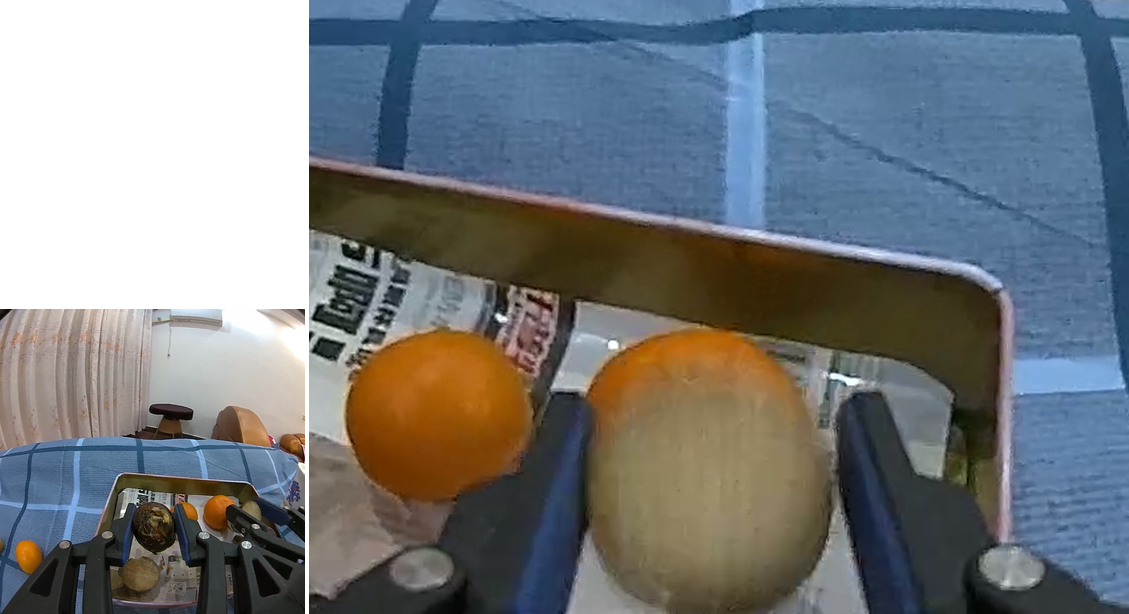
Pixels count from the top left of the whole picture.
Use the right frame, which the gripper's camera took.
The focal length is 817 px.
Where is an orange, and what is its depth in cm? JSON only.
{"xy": [438, 413], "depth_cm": 15.4}
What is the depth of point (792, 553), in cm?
9.8
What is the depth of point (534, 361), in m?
0.195
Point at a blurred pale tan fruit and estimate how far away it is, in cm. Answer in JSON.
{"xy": [711, 500], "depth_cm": 9.6}
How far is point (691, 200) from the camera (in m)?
0.215
